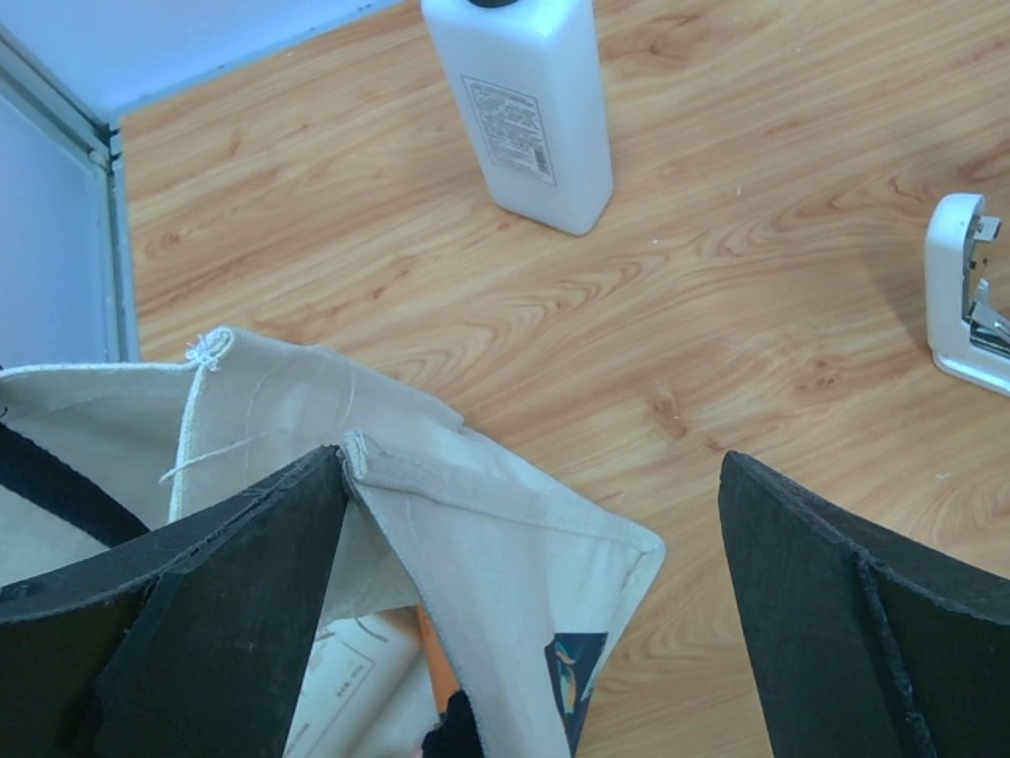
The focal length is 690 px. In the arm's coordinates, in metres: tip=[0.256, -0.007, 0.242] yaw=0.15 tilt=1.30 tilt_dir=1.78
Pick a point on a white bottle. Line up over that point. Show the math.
White bottle: at (516, 46)
Where the gripper would land: (617, 585)
Gap right in the picture ≈ -0.025 m
Gap up in the picture ≈ 0.224 m
Picture right, in the arm's axes = (cos(yaw), sin(yaw)) = (cos(0.15), sin(0.15)) = (0.989, 0.149)
Picture up, in the arm's axes = (-sin(yaw), cos(yaw)) = (-0.149, 0.989)
Move = gap right × picture right + gap up × picture up = -0.025 × (0.989, 0.149) + 0.224 × (-0.149, 0.989) = (-0.058, 0.218) m
Goal = tip + move = (0.256, -0.007) + (-0.058, 0.218) = (0.198, 0.211) m
Length of the move = √((-0.058)² + 0.218²) = 0.226 m
Already lined up (within 0.02 m)? 0.226 ≥ 0.02, so no
